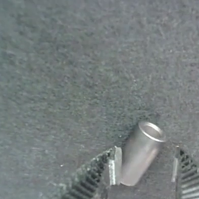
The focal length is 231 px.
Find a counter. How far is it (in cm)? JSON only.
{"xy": [43, 76], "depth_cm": 11.9}
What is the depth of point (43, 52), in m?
0.114
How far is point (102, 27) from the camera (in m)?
0.108
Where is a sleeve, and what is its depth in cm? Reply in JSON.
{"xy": [140, 158], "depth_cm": 12.9}
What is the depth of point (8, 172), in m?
0.150
